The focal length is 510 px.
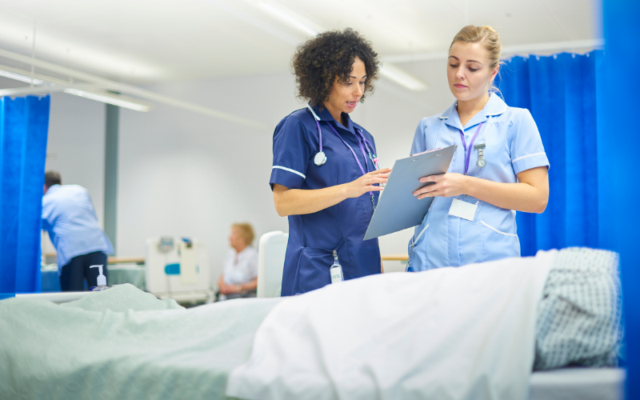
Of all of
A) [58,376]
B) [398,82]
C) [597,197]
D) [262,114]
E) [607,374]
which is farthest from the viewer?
[262,114]

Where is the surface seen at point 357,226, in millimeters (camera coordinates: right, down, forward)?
(127, 91, 1732)

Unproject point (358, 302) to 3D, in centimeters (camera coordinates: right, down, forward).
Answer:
(8, 23, 113)

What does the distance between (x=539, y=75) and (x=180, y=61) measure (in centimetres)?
438

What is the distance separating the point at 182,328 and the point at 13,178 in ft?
12.9

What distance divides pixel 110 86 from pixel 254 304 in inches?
175

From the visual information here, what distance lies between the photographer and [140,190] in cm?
776

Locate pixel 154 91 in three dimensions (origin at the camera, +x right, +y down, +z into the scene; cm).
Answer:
(-256, -167, 786)

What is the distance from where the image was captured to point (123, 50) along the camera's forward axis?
20.2 ft

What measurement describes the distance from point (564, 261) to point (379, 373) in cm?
45

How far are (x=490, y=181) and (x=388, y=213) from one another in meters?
0.32

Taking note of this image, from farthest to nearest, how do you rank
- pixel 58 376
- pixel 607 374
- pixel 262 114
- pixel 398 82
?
pixel 262 114
pixel 398 82
pixel 58 376
pixel 607 374

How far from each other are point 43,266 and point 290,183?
4.44 m

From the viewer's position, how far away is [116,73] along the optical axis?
7.20 metres

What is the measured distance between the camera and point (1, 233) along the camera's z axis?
14.4 feet

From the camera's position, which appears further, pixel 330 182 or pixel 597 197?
pixel 597 197

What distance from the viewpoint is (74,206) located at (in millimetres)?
4656

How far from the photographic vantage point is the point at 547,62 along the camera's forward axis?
177 inches

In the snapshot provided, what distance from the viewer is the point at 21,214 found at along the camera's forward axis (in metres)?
4.46

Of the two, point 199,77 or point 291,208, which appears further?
point 199,77

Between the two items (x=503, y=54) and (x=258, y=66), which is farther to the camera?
(x=258, y=66)

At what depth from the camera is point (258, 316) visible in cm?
130

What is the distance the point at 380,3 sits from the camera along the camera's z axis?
483 cm
